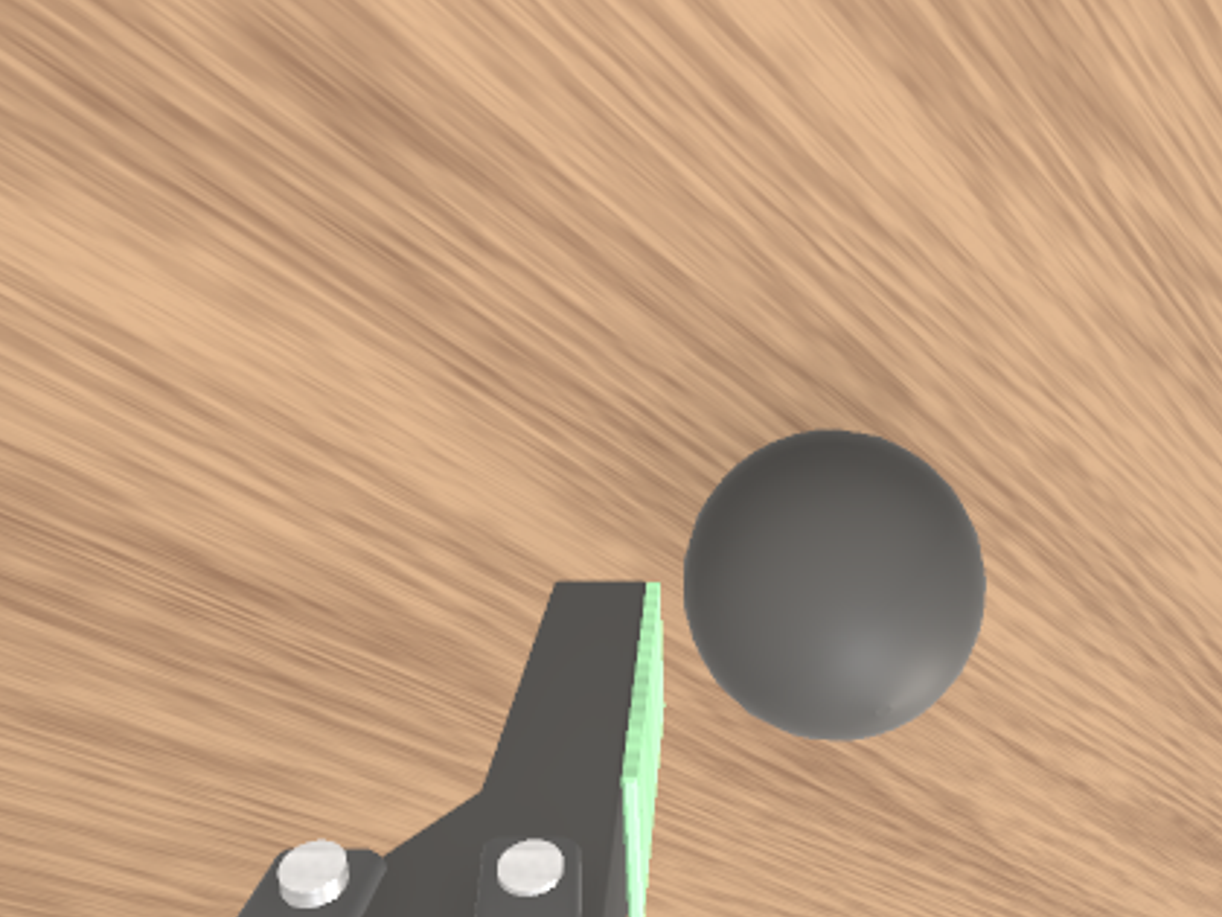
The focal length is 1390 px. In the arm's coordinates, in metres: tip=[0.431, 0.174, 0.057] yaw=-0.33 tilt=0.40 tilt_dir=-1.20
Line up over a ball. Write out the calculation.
Ball: at (833, 586)
Where the gripper would land: (806, 281)
Gap right in the image ≈ -0.006 m
Gap up in the image ≈ -0.020 m
Image right, in the arm's axes = (cos(yaw), sin(yaw)) = (cos(-0.33), sin(-0.33)) = (0.946, -0.324)
Image up, in the arm's axes = (-sin(yaw), cos(yaw)) = (0.324, 0.946)
Move = gap right × image right + gap up × image up = -0.006 × (0.946, -0.324) + (-0.020) × (0.324, 0.946) = (-0.012, -0.017) m
Target = tip + move = (0.431, 0.174) + (-0.012, -0.017) = (0.419, 0.157) m
Distance to move = √((-0.012)² + (-0.017)²) = 0.021 m
Already lined up (within 0.02 m)? 0.021 ≥ 0.02, so no
